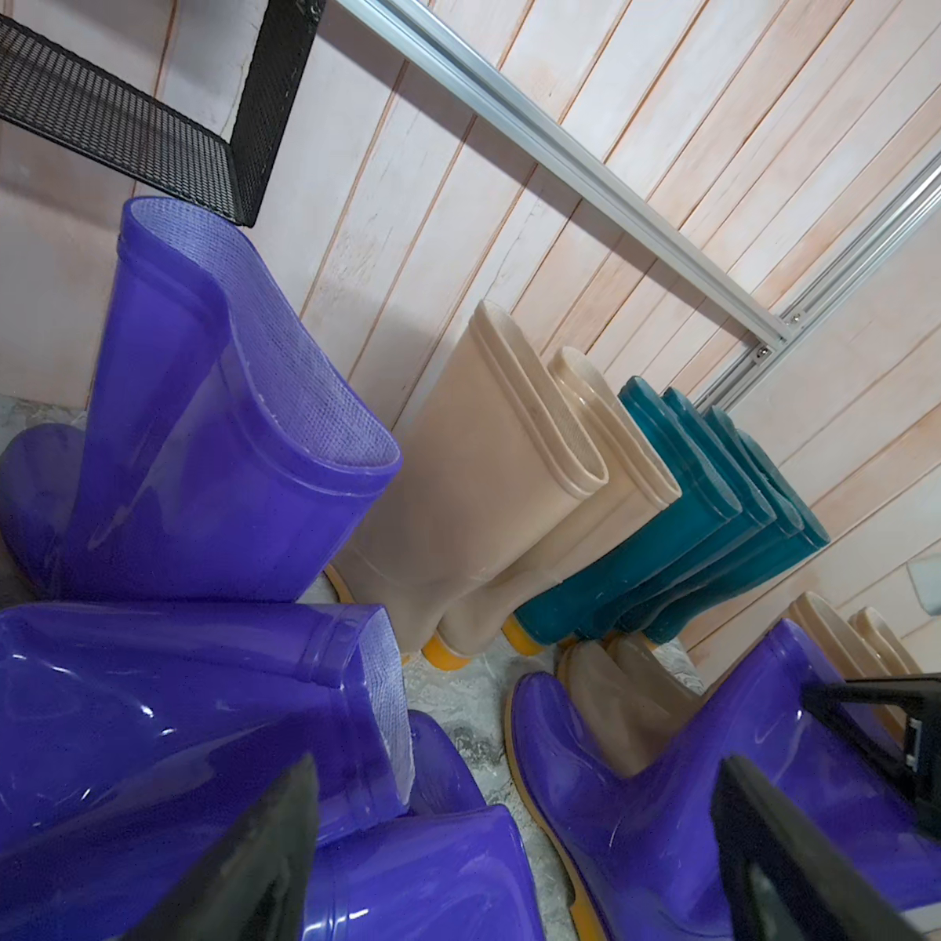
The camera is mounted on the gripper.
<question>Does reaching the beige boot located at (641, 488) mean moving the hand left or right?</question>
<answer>right</answer>
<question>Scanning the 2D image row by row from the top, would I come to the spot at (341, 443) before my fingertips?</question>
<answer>yes</answer>
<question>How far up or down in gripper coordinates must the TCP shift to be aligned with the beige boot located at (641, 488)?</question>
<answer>87 millimeters down</answer>
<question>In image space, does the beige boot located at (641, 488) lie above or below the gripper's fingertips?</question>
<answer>above</answer>
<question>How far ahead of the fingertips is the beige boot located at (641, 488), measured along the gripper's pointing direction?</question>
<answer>272 millimeters</answer>
